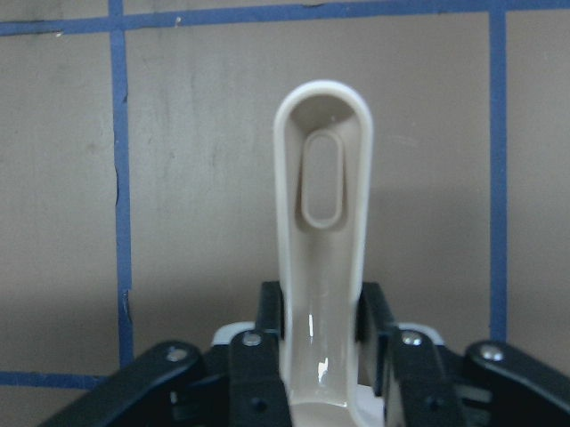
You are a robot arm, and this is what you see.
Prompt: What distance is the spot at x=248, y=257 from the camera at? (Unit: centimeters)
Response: 25.9

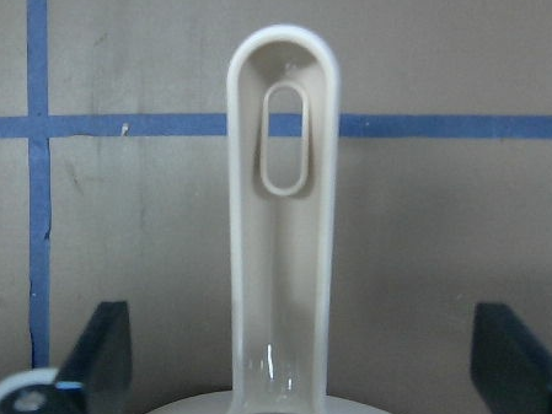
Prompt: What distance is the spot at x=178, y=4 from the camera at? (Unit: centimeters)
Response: 24.9

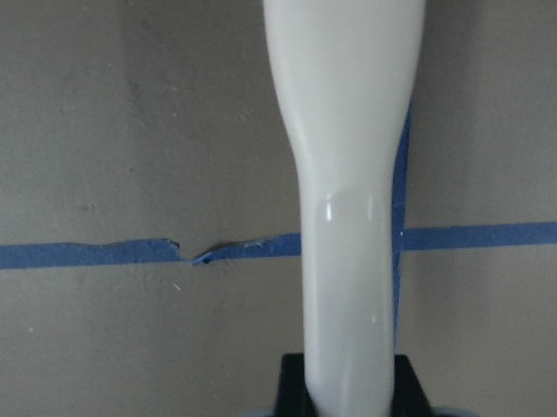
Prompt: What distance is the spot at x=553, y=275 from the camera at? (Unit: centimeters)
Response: 21.1

